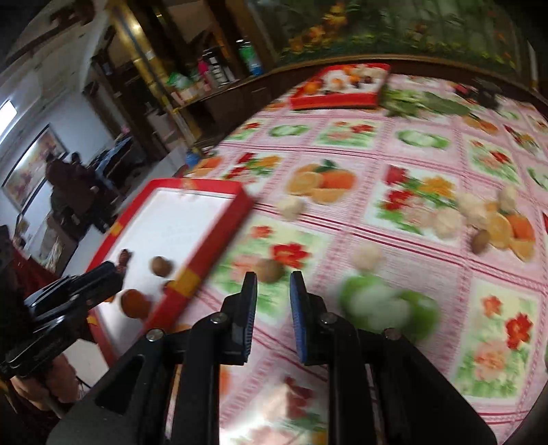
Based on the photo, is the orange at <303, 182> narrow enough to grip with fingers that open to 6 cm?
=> Yep.
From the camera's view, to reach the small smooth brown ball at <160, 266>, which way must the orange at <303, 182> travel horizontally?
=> Left.
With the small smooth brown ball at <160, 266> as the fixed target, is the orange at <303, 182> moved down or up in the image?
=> Down.
